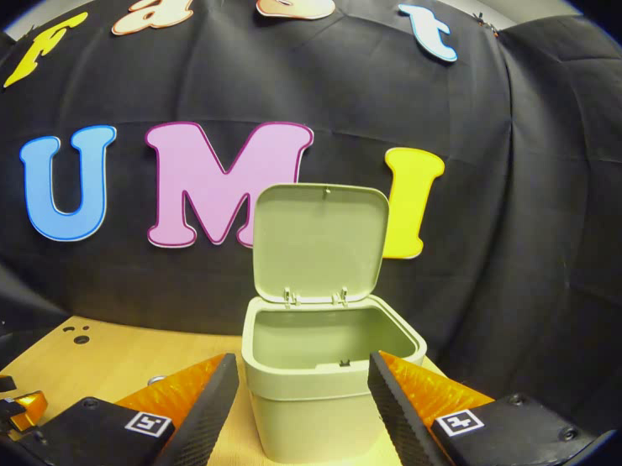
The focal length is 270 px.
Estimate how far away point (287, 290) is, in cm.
39.8
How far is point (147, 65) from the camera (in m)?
0.39
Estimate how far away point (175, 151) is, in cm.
47.8
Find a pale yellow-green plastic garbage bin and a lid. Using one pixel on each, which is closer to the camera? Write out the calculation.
Pale yellow-green plastic garbage bin: pixel (318, 322), depth ≈ 43.1 cm
Lid: pixel (318, 221), depth ≈ 36.5 cm
Compare the depths: 36.5 < 43.1
Closer: lid
